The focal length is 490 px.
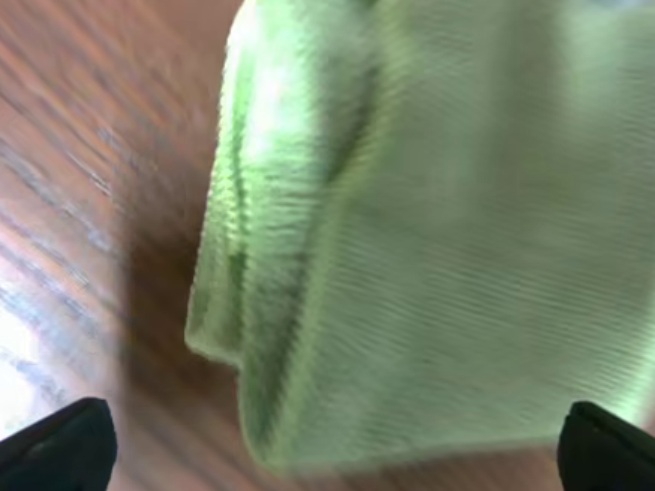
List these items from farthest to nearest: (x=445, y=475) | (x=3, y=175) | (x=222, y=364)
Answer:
(x=445, y=475) > (x=222, y=364) > (x=3, y=175)

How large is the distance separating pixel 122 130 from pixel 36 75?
23mm

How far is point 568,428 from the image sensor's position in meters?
0.091

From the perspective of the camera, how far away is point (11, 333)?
121mm

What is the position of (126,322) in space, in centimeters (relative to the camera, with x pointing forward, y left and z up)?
(13.0, 5.4, -2.1)

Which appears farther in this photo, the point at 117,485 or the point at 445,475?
the point at 445,475

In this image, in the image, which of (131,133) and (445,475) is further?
(445,475)

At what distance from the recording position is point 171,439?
0.136 meters

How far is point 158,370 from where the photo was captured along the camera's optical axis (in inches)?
5.26

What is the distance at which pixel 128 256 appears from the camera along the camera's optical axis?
129 millimetres

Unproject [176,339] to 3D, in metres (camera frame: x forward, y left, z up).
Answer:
(0.134, 0.042, -0.026)

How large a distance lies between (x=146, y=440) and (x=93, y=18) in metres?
0.112

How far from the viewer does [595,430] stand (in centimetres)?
8.2

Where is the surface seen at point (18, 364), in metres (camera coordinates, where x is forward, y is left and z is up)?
(0.122, 0.078, -0.030)

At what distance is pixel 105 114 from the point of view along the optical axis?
124 mm

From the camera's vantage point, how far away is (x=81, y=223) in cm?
12.5

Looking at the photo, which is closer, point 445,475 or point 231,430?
point 231,430

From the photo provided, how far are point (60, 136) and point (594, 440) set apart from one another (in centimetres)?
13.4

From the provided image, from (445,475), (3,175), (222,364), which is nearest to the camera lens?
(3,175)

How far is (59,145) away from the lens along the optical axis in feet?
0.398

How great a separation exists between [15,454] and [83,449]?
1.7cm

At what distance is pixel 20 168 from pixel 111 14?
45 mm
